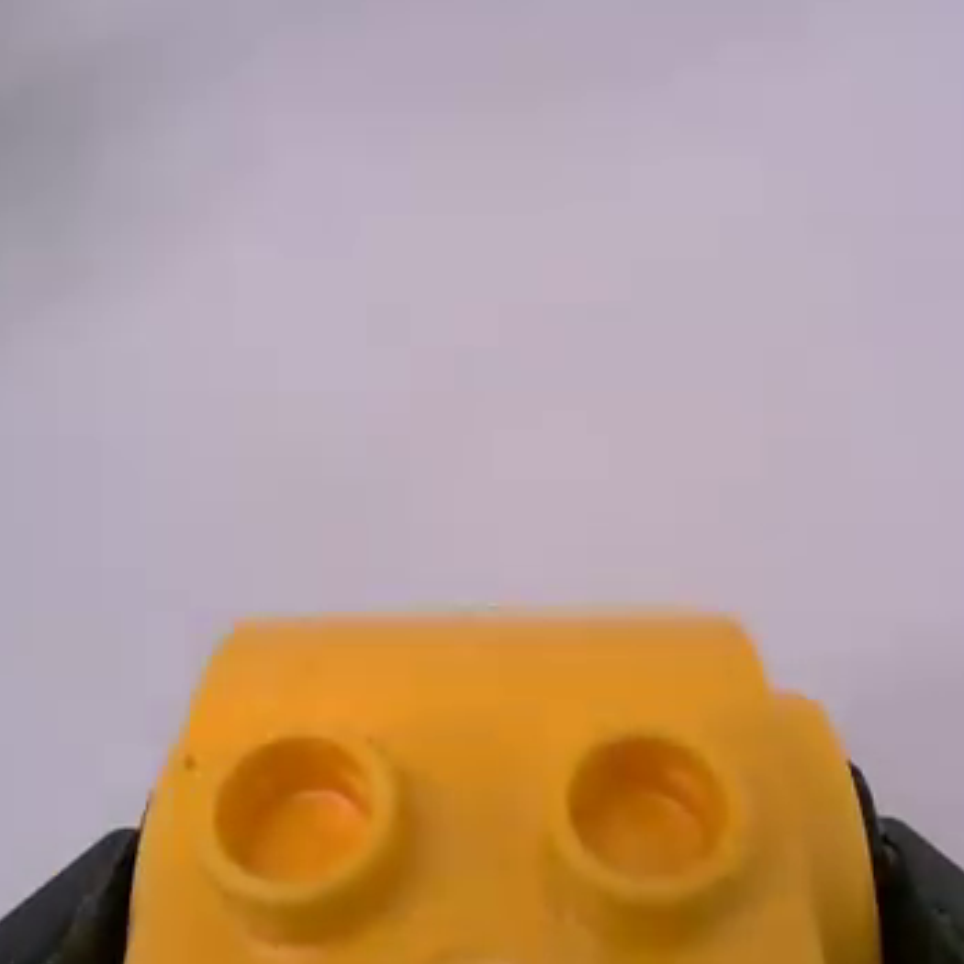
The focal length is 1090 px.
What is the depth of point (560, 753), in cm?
7.0
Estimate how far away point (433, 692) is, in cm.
7.9
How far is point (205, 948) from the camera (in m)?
0.069
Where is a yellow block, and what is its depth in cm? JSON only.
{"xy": [488, 877], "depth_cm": 6.8}
